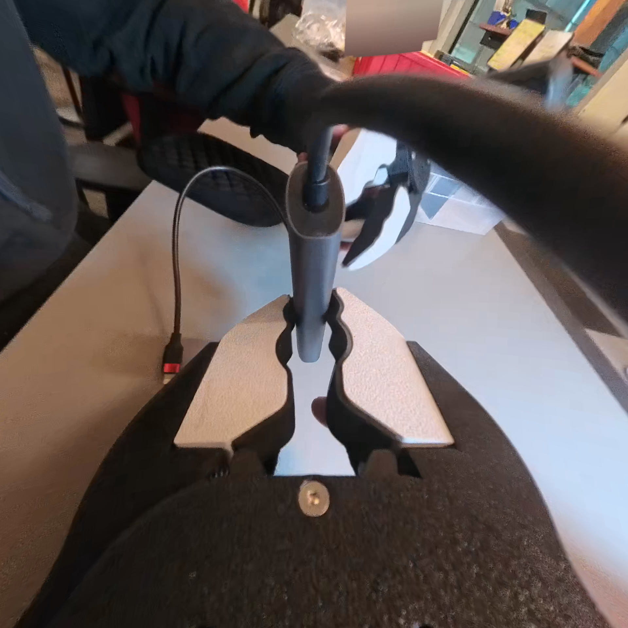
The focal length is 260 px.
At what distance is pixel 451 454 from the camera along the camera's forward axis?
0.199 ft

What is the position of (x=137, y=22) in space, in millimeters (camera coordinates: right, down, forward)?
(-151, -250, 226)

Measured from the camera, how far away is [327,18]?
811mm

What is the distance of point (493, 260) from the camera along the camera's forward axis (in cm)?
43.4

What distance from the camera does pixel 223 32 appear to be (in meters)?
0.239

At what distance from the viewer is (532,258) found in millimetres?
492

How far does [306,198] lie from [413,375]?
0.060 m

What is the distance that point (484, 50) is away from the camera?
3980 mm

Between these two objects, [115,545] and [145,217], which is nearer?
[115,545]

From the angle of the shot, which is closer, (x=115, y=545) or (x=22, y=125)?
(x=115, y=545)

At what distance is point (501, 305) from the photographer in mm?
358

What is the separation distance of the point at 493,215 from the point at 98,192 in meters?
0.606

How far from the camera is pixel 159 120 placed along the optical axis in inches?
22.46

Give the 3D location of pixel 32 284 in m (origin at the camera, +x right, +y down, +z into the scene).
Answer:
(-0.193, -0.020, 0.181)

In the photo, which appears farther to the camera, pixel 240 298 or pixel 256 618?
pixel 240 298

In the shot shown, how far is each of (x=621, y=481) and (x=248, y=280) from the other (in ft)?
1.248

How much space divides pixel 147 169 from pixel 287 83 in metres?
0.172
